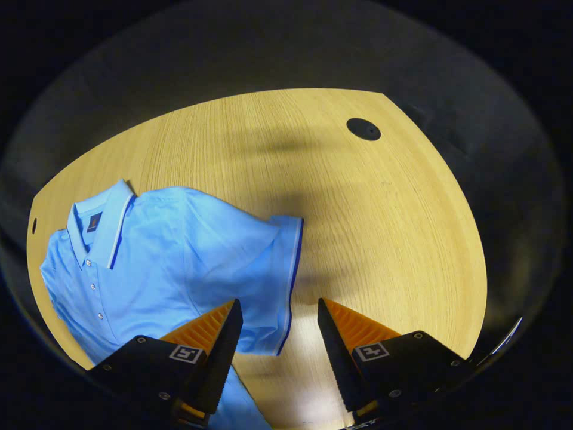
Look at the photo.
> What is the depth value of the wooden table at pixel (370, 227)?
182 mm
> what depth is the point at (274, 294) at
154 mm
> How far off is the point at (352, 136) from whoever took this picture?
228 mm
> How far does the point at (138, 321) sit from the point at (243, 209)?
181 mm
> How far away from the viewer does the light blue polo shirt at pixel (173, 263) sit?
151 mm
